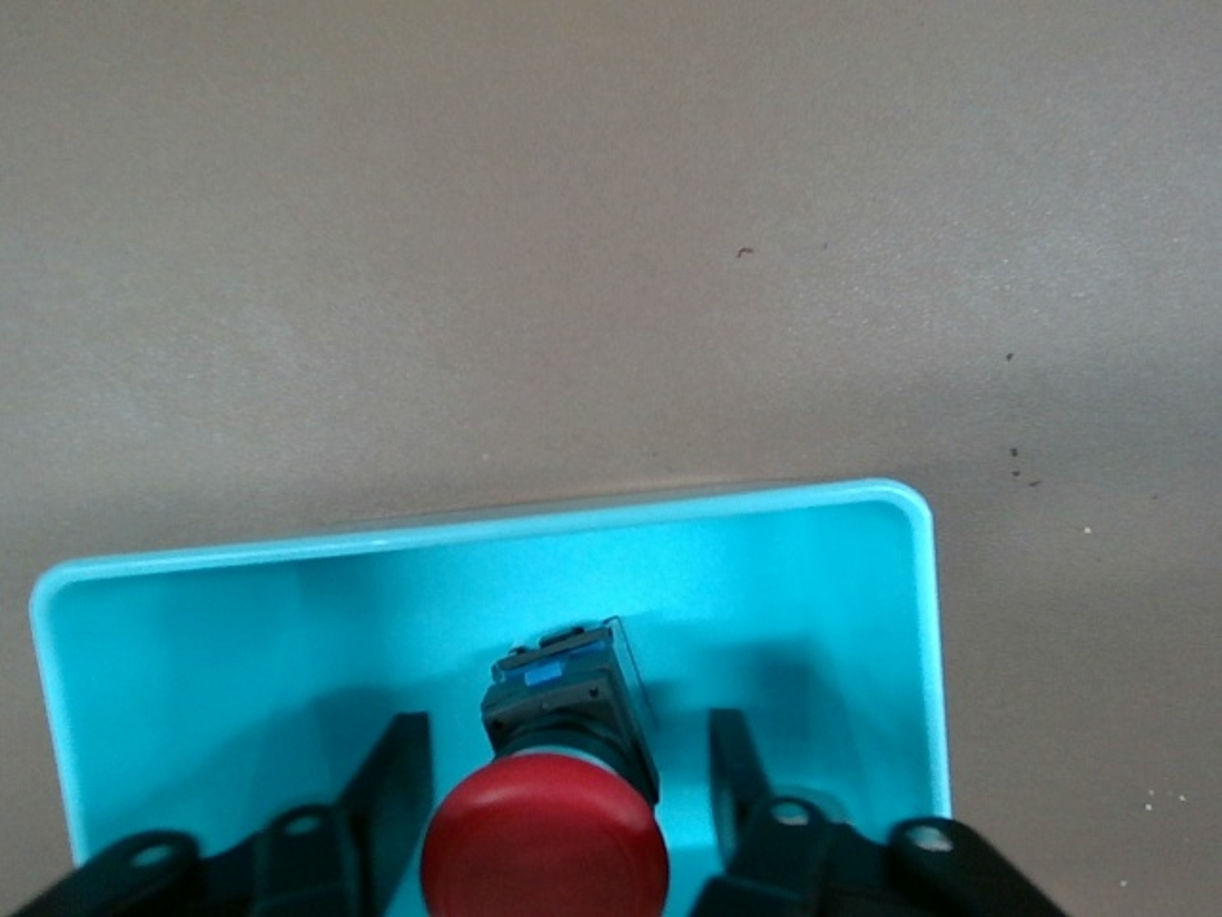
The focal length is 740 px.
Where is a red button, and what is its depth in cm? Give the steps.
Location: (545, 835)
Edge pixels: (428, 834), (659, 834)
Apparent size = 659 - 428 = 231 px
Actual size: about 3.5 cm
Depth = focal length * actual size / apparent size = 740 * 3.5 / 231 = 11.2 cm
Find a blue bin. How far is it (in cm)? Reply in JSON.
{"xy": [222, 682], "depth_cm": 14.9}
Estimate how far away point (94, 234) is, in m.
0.181
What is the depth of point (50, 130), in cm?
17.9
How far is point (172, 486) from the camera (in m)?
0.186
